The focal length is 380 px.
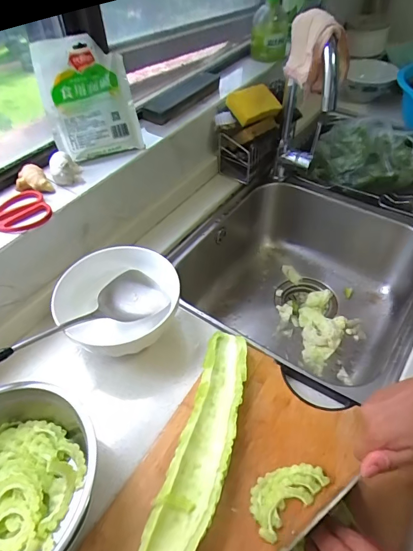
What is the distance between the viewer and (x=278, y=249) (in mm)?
967

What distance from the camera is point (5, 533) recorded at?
1.300 ft

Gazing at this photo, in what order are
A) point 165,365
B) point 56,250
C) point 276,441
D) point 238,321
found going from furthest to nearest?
point 238,321 > point 56,250 > point 165,365 > point 276,441

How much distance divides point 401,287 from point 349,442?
0.475 metres

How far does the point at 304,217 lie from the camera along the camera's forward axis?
0.898 metres

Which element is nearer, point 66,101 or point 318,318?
point 66,101

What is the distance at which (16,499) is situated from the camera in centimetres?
40.6

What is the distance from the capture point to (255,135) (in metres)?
0.750

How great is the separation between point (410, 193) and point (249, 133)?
41.9cm

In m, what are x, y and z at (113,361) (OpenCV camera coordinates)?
(-0.130, 0.121, 0.536)

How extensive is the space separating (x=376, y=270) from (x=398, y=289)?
89 mm

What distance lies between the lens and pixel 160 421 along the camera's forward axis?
1.634ft

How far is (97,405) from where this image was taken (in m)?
0.600

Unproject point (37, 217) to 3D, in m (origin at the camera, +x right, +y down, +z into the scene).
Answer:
(-0.242, -0.083, 0.546)

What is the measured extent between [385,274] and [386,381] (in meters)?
0.382

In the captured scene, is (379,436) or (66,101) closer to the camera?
(379,436)

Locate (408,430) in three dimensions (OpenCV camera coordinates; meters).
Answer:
(0.187, 0.144, 0.354)

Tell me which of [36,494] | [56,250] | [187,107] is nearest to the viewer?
[36,494]

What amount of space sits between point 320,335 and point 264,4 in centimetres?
73.1

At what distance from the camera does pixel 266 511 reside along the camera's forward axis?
40.1 centimetres

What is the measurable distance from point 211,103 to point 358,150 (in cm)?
32.9

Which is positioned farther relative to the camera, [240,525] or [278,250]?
[278,250]

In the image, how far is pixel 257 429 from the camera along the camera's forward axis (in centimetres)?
47.1
